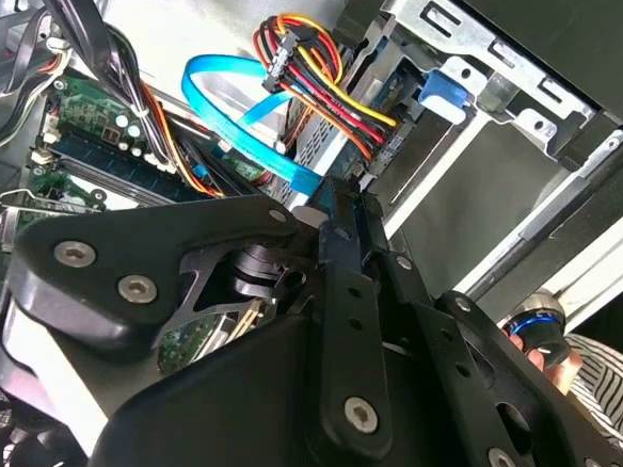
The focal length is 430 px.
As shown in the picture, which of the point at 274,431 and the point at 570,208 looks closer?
the point at 274,431

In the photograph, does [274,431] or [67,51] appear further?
[67,51]

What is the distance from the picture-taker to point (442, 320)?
9.8cm

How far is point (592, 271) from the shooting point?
0.41 m

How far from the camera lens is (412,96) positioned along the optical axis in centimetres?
15.1

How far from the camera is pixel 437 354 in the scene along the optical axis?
8.5 centimetres

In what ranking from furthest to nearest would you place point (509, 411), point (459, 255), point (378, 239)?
point (459, 255), point (378, 239), point (509, 411)

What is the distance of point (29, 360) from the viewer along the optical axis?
70 millimetres

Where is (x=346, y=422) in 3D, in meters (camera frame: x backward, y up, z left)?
(-0.061, -0.027, -0.005)

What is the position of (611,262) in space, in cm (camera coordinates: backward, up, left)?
(-40.5, -2.9, -29.3)

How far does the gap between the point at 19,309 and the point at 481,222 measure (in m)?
0.20

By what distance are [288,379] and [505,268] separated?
0.13m

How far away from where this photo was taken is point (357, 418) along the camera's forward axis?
0.06 metres

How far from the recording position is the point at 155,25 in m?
0.27

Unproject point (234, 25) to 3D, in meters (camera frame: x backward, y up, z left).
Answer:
(-0.275, 0.136, 0.050)

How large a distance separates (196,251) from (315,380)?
0.04 metres

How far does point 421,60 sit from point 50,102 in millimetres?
252

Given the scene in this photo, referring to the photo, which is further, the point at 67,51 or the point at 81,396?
the point at 67,51

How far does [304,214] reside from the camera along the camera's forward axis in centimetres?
12.8

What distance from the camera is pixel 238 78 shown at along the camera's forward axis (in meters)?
0.29

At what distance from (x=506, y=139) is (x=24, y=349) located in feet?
0.74

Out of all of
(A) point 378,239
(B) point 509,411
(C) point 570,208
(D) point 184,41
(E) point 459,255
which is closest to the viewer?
(B) point 509,411
